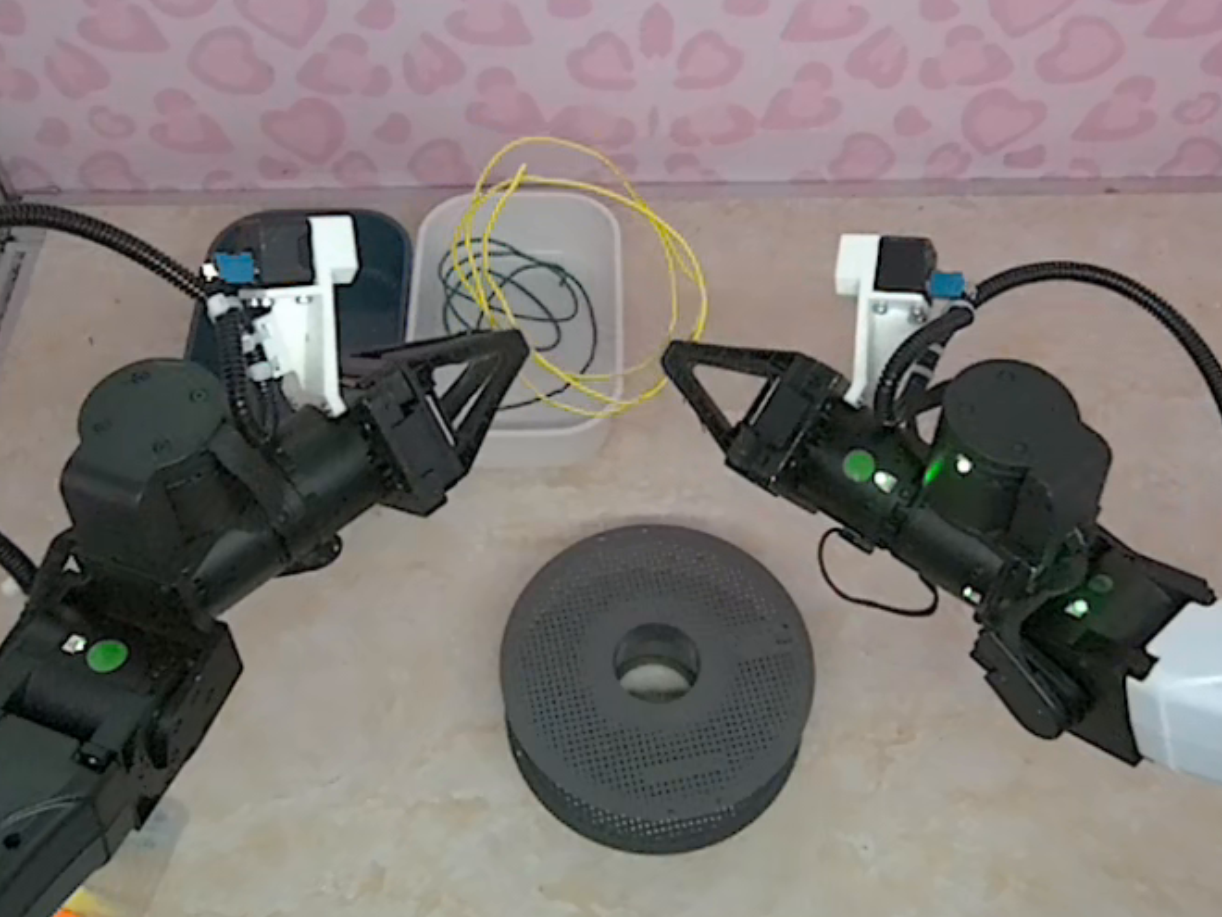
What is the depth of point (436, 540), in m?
1.020
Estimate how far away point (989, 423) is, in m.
0.582
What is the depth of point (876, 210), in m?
1.228
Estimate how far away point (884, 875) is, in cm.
85.9
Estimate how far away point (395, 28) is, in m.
1.136
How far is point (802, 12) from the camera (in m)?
1.128
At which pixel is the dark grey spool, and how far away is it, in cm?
(700, 767), 83.3 cm
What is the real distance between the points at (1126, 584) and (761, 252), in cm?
61.9
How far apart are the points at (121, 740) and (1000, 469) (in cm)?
36.3
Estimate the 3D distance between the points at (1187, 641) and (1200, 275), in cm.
69.8
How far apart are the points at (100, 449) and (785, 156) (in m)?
0.826
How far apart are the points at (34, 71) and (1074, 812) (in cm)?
97.4
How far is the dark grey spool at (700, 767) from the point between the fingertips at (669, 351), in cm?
27.1
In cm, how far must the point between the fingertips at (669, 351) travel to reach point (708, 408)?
4.4
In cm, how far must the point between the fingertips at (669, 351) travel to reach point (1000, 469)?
21.4
